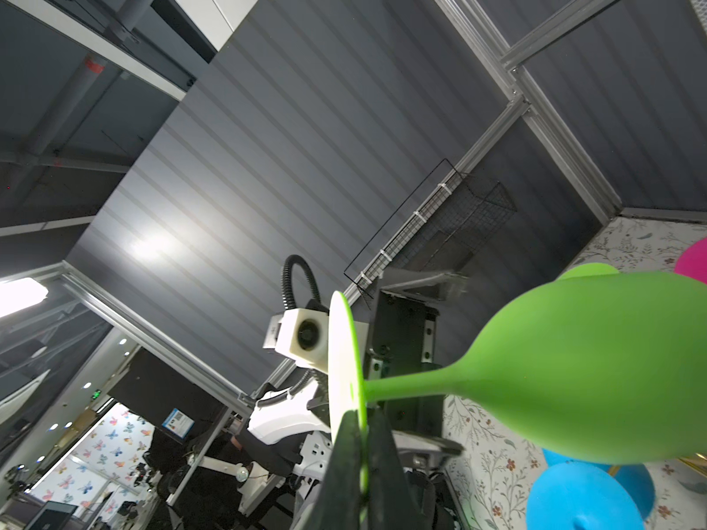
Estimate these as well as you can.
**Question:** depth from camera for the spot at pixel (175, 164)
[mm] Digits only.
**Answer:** 682

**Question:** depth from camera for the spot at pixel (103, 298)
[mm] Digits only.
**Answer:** 729

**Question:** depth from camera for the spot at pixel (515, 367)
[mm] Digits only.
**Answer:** 112

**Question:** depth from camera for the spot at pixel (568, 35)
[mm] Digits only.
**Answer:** 525

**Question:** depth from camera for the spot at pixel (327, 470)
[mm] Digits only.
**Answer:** 71

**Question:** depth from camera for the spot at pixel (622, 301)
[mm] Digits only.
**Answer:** 110

